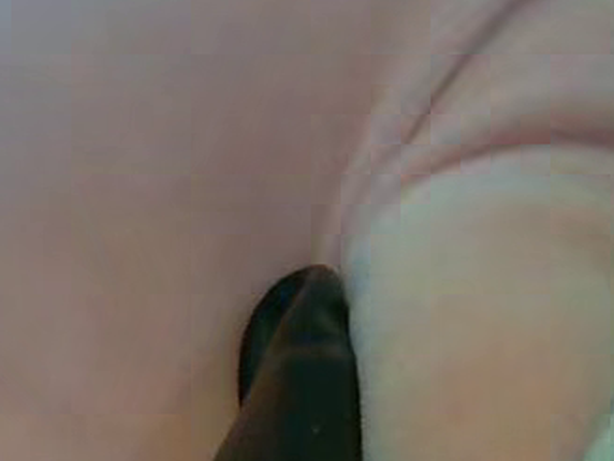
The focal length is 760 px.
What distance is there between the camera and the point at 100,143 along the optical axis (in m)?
0.096

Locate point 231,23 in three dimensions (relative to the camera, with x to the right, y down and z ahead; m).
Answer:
(-0.010, -0.026, 0.099)

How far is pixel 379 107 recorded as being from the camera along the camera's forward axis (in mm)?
100

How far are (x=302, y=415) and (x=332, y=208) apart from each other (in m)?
0.042

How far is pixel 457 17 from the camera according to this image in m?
0.100

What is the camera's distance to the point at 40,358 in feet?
0.312

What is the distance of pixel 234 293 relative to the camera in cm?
9.8

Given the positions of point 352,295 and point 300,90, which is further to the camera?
point 300,90

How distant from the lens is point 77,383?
0.095 metres

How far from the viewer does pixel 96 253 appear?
0.097 meters

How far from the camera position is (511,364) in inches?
2.47

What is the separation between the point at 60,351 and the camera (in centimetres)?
9.5

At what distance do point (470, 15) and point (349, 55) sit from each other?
0.017 meters

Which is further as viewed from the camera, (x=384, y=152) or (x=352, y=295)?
(x=384, y=152)

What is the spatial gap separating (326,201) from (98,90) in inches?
1.26

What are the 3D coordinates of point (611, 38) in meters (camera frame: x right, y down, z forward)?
(0.039, -0.024, 0.097)

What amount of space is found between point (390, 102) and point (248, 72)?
0.062 feet

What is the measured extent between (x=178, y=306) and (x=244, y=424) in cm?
3.5

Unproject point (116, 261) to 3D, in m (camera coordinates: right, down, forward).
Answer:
(-0.024, 0.004, 0.097)

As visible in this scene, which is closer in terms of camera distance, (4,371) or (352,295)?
(352,295)
